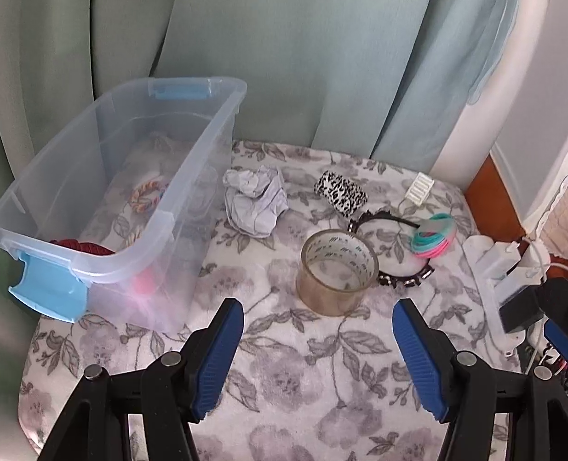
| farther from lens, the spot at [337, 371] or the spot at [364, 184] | the spot at [364, 184] |
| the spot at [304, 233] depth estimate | 38 cm |
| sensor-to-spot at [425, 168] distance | 50 cm |
